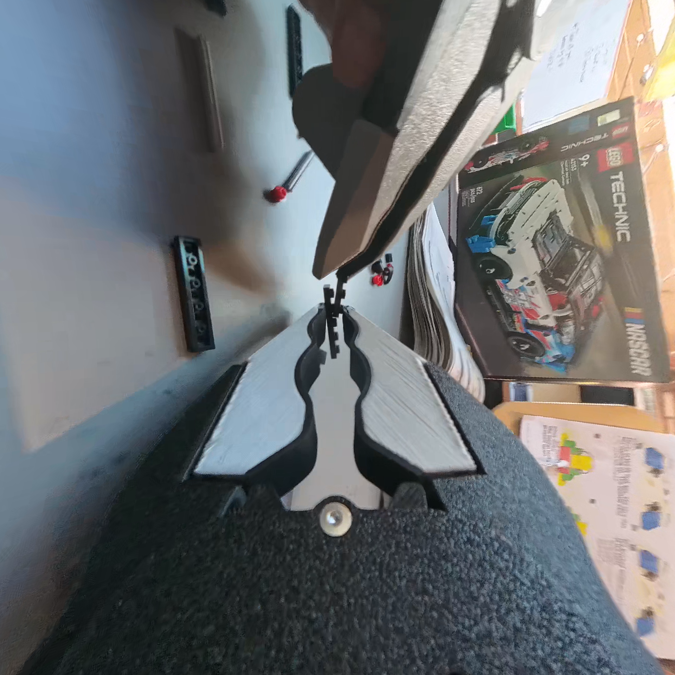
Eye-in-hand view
Operator: What's farther from the viewpoint: the spot at pixel <468, 444> or the spot at pixel <528, 222>?
Robot: the spot at pixel <528, 222>
Operator: What depth does the camera see the spot at pixel <524, 145> at? [inches] Round it.
Robot: 21 inches
Operator: how far the spot at pixel <109, 492> from the spot at pixel <616, 175>
[inches] Round it.
Robot: 27 inches
Operator: camera to the spot at pixel <674, 2> distance pls
[inches] Round it.
Robot: 164 inches
Operator: Report the depth value at the spot at pixel <616, 175>. [inches] Round it.
Robot: 17 inches
